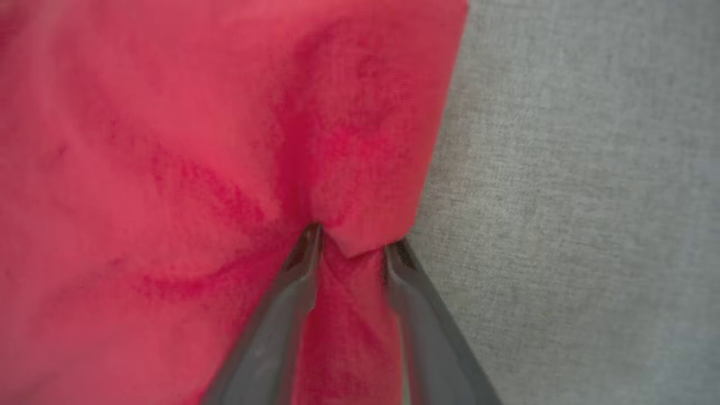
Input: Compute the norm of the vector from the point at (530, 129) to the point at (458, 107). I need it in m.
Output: approx. 0.024 metres
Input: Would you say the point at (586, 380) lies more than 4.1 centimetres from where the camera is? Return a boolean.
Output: true
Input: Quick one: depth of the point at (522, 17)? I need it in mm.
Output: approx. 86 millimetres
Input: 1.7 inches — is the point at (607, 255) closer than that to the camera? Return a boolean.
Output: false
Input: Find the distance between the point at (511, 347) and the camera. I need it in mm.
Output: approx. 99 millimetres
